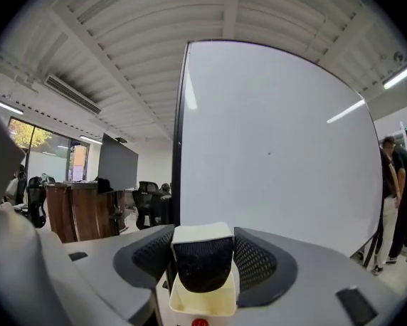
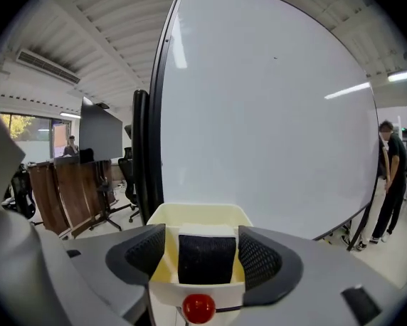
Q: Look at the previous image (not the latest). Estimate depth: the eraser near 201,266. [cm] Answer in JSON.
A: {"answer_cm": 7.7}
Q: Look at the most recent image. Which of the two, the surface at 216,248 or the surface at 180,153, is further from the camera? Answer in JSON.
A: {"answer": "surface at 180,153"}
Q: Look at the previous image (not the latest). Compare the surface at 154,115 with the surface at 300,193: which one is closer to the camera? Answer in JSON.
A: {"answer": "surface at 300,193"}
